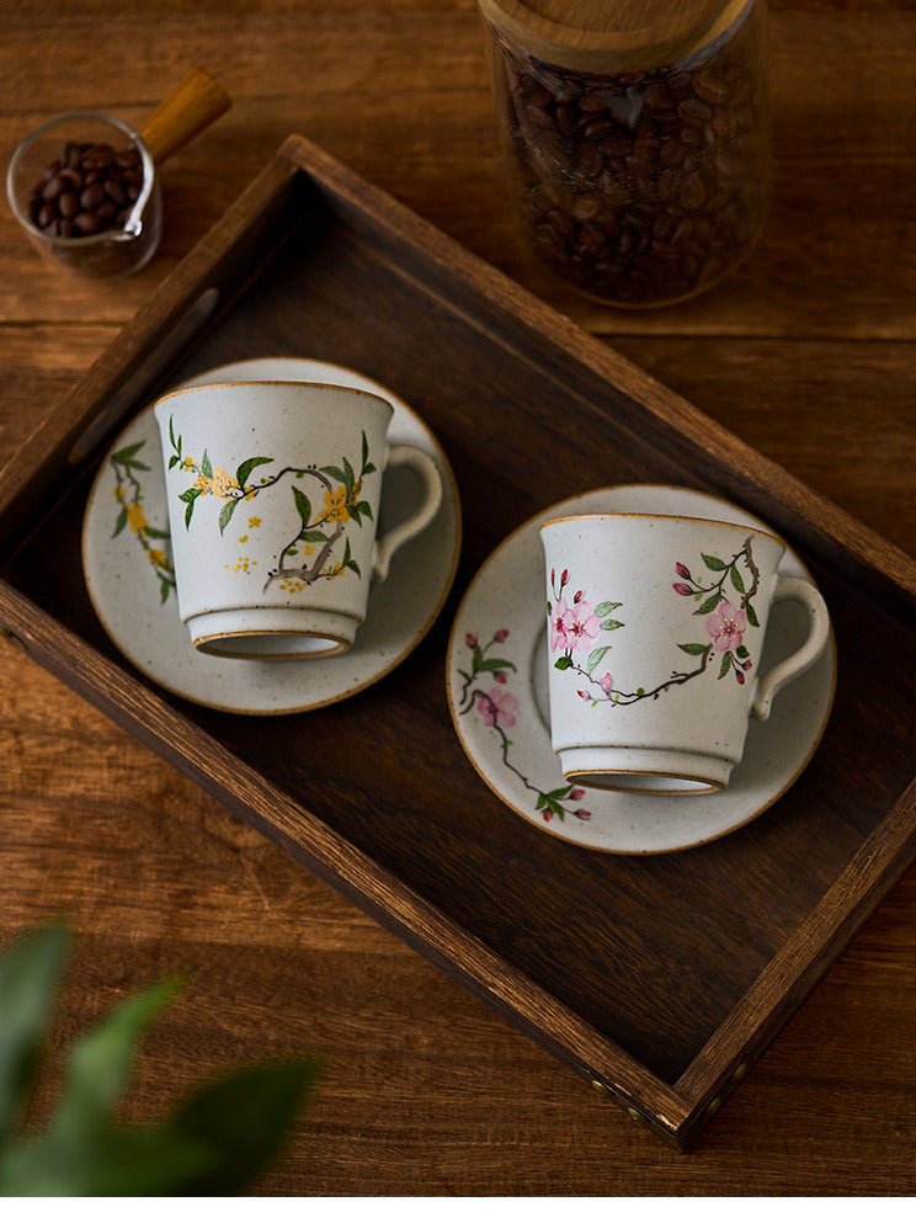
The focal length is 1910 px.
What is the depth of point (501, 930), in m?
0.673
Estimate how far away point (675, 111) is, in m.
0.648
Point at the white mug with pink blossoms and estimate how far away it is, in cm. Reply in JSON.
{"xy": [664, 647], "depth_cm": 63.2}
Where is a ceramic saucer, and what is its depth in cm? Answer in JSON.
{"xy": [525, 710], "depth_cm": 68.7}
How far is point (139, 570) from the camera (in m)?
0.706
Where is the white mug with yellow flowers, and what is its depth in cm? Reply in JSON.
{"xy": [281, 512], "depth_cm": 65.1}
